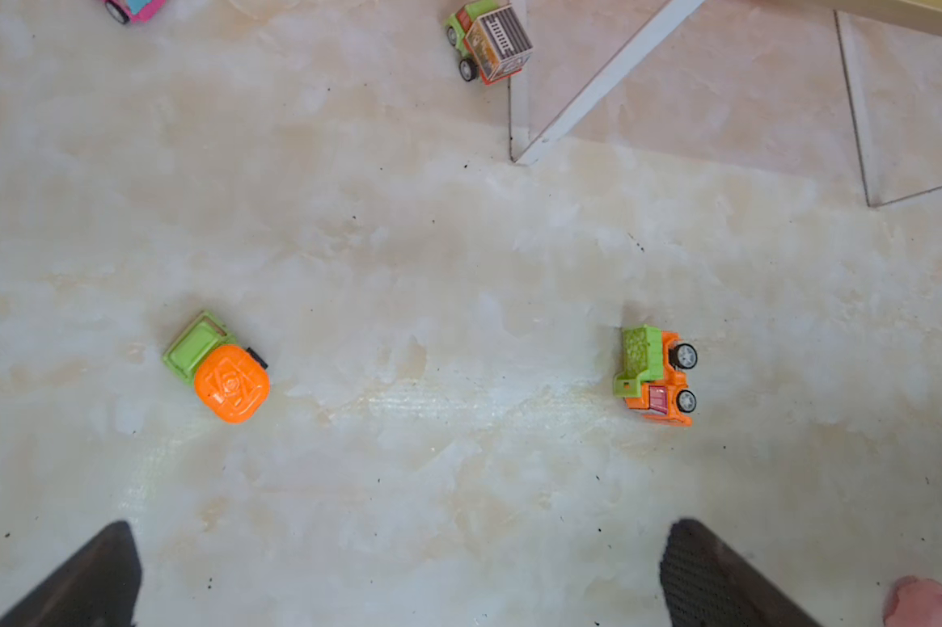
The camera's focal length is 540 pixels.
- To bring the mixer truck located at x=218, y=365 to the box truck located at x=487, y=38, should the robot move it toward the left or the right side of the image?
= right
- Should the gripper be moved down or up in the picture so that it moves toward the box truck located at x=487, y=38?
= up
- which way does the box truck located at x=487, y=38 move in the image to get to the mixer truck located at x=218, y=365, up or down?
= down
